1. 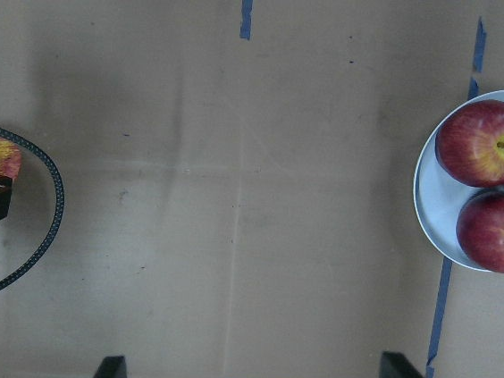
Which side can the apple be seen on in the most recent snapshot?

right

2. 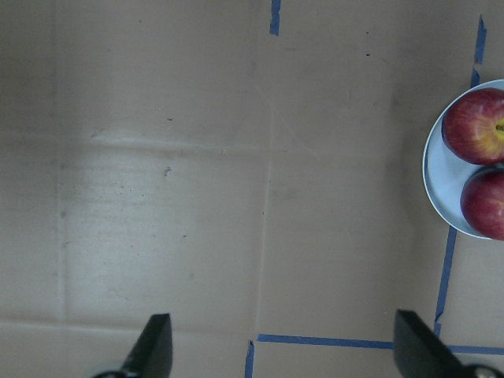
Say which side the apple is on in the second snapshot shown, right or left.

right

